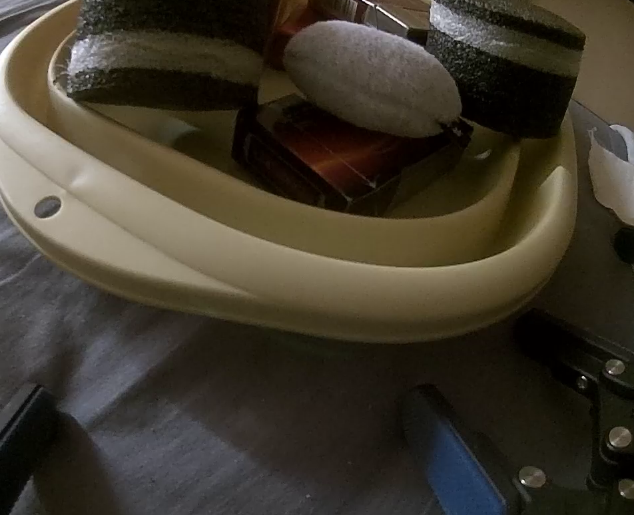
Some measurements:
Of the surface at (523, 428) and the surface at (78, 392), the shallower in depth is the surface at (78, 392).
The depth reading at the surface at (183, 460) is 0.096 m.
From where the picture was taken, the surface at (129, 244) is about 0.074 m away.
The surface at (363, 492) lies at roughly 0.101 m from the camera.
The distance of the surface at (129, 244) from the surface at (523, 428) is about 0.140 m.
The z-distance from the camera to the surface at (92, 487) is 0.084 m.
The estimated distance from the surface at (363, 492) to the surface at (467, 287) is 0.064 m.
